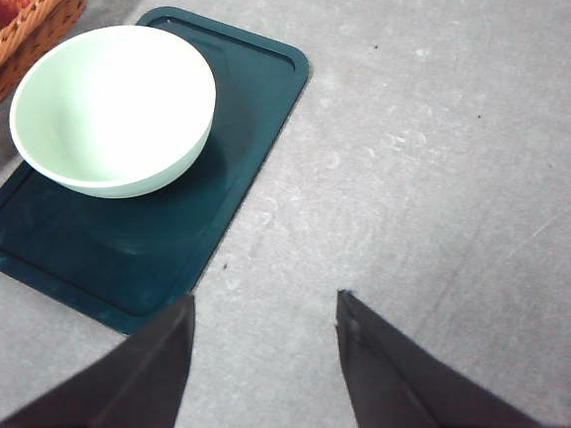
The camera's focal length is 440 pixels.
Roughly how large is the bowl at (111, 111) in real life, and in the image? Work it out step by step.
True span ≈ 12.8 cm
Edge pixels: (10, 111), (213, 111)
Apparent span = 213 - 10 = 203 px
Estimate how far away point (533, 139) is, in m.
0.357
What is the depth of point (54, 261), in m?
0.309
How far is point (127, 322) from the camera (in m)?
0.286
